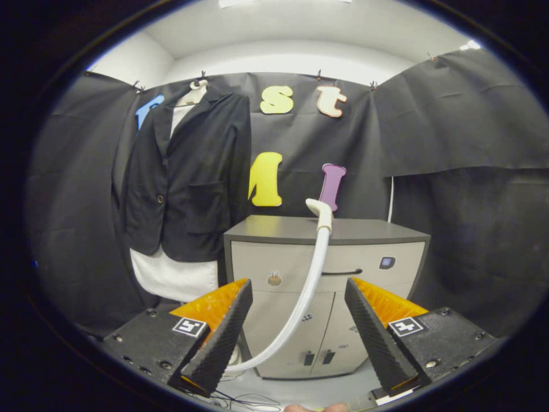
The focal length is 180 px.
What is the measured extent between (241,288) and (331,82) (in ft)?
4.429

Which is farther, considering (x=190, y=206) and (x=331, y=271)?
(x=190, y=206)

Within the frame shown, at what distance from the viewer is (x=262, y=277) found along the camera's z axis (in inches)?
14.93

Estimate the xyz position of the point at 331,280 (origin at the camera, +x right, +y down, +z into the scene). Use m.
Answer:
(0.124, 0.194, 0.374)

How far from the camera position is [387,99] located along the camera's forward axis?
2.472 ft

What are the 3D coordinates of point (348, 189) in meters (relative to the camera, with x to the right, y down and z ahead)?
(0.429, -0.111, 1.013)

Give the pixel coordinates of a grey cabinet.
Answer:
(365, 230)

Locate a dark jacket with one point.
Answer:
(190,177)

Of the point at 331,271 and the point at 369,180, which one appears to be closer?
the point at 331,271

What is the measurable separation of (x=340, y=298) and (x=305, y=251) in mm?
176

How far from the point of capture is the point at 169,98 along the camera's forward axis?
1.611ft

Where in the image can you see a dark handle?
(342, 272)

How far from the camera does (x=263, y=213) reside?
3.208 feet

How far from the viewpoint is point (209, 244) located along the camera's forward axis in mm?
480

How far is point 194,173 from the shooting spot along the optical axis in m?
0.489

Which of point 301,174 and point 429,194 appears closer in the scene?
point 429,194

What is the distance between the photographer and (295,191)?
98.0 cm

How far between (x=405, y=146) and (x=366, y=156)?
0.913 feet

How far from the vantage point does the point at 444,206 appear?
53.6 centimetres

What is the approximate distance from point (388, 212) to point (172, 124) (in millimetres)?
1174

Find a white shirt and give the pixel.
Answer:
[174,277]
